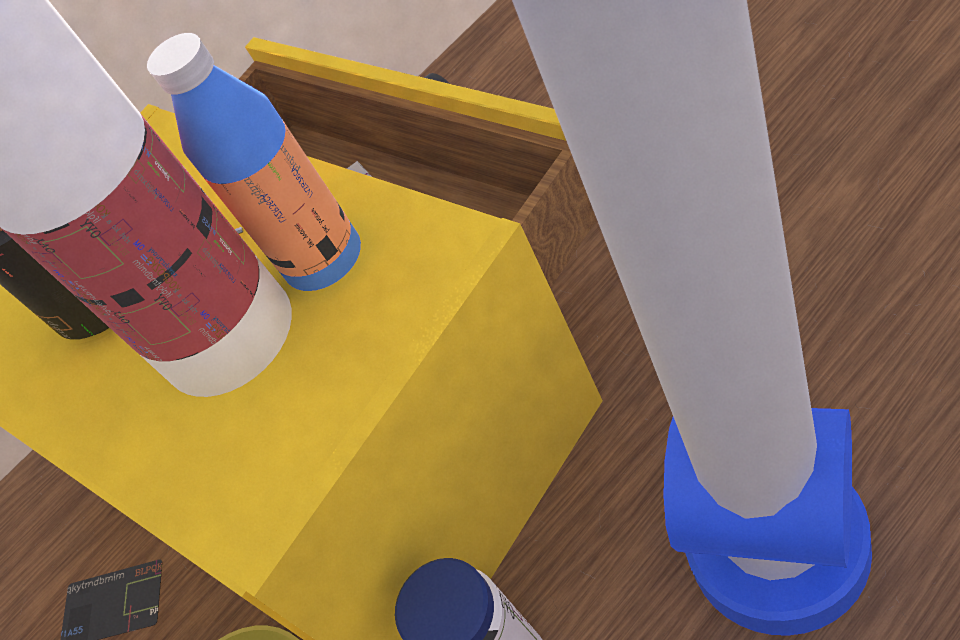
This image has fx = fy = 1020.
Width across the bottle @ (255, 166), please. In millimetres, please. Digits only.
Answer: 52
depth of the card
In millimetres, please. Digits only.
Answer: 798
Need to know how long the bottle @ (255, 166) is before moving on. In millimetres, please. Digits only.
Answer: 171
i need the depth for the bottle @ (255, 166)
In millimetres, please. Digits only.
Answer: 541
